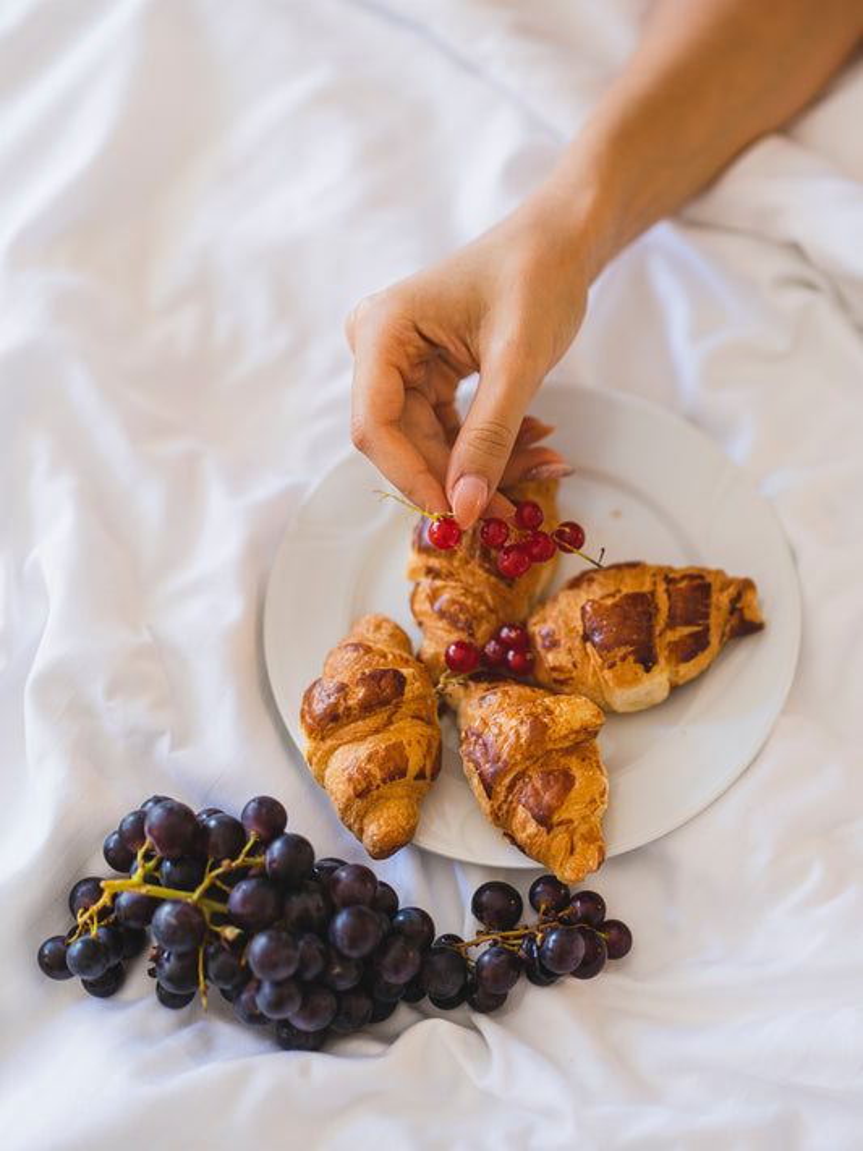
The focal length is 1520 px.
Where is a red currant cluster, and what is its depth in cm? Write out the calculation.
Position in the image: (515, 538)
Endpoints: (429, 533), (583, 541)
Size in pixels = sqrt((583 - 429)^2 + (541 - 533)^2) = 154 px
Actual size: about 7.2 cm
Depth = focal length * actual size / size in pixels = 1520 * 7.2 / 154 = 71.1 cm
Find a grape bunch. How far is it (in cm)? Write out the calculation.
Position in the image: (300, 926)
Endpoints: (72, 902), (620, 955)
Size in pixels = sqrt((620 - 72)^2 + (955 - 902)^2) = 551 px
Actual size: about 22.8 cm
Depth = focal length * actual size / size in pixels = 1520 * 22.8 / 551 = 62.9 cm
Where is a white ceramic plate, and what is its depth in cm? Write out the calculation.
Position in the image: (619, 515)
Endpoints: (269, 588), (799, 627)
Size in pixels = sqrt((799 - 269)^2 + (627 - 588)^2) = 531 px
Actual size: about 25.8 cm
Depth = focal length * actual size / size in pixels = 1520 * 25.8 / 531 = 73.9 cm
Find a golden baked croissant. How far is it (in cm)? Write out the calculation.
Position in the image: (374, 732)
Endpoints: (368, 615), (381, 858)
Size in pixels = sqrt((381 - 368)^2 + (858 - 615)^2) = 243 px
Actual size: about 10.8 cm
Depth = focal length * actual size / size in pixels = 1520 * 10.8 / 243 = 67.6 cm
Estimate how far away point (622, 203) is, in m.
0.771
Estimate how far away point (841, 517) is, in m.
0.752
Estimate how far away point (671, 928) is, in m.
0.680
